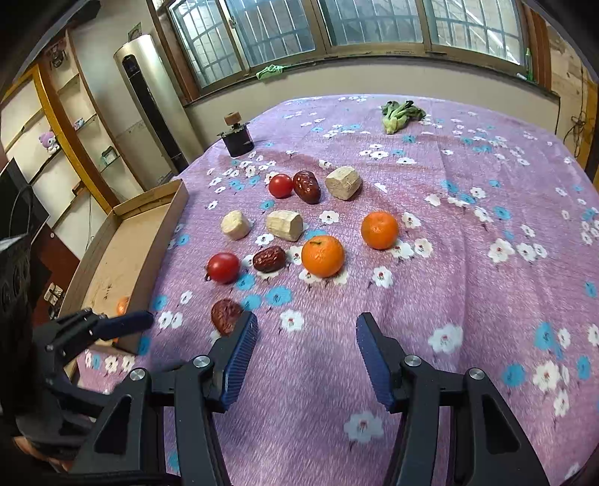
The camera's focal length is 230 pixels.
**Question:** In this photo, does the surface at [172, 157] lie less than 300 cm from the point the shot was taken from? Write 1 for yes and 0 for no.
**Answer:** 1

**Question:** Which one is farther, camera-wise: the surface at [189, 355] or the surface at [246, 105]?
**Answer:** surface at [246, 105]

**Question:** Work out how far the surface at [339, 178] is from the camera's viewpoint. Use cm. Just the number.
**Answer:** 23.6

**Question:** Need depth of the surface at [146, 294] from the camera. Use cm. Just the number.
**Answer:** 22.7

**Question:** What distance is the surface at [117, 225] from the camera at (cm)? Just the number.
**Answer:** 37.2

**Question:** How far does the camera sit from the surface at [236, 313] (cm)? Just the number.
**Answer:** 17.4

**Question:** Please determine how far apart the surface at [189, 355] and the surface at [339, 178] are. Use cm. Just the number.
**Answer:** 23.3

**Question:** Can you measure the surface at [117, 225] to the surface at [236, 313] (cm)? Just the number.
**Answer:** 41.9

